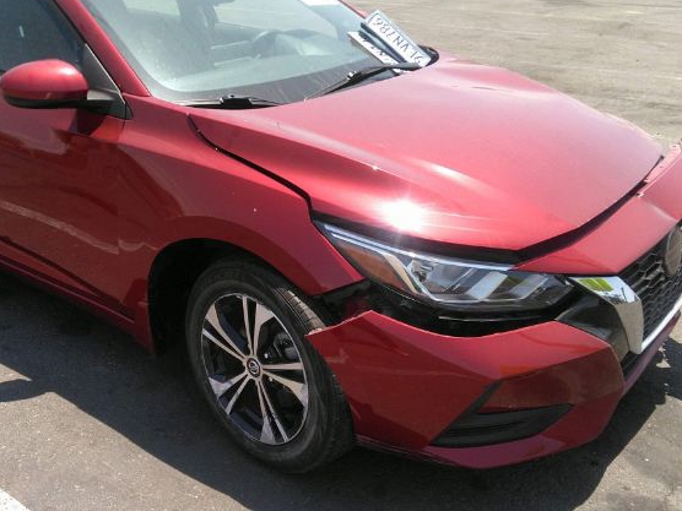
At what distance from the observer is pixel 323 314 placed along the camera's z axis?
2.35 meters

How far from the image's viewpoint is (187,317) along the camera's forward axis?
282 centimetres

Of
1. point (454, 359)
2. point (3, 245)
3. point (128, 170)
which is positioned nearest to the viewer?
point (454, 359)

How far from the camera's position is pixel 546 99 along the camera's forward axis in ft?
11.0

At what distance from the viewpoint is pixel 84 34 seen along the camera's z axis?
291 cm

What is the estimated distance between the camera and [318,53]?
3412mm

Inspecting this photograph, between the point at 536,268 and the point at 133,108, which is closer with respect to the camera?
the point at 536,268

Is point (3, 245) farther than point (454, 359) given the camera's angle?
Yes

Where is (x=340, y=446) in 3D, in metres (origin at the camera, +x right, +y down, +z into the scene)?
(0.00, 0.60, 2.53)

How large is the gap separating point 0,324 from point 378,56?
213cm

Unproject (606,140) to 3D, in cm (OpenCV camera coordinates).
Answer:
(97, -43, 303)

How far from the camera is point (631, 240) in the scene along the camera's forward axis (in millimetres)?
2507

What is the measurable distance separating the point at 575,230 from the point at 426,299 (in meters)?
0.53

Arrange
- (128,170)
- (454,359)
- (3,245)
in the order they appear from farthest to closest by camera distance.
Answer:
(3,245), (128,170), (454,359)

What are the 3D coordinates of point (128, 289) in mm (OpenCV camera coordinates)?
(-790, 128, 2920)

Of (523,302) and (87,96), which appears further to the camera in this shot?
(87,96)

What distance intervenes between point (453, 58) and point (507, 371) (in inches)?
84.0

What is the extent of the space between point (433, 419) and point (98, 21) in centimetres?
189

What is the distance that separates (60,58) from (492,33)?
10.8 m

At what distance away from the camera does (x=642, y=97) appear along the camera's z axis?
860cm

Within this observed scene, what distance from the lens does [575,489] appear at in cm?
273

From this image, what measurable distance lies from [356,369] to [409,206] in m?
0.49

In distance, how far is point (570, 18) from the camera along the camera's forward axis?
1501 cm
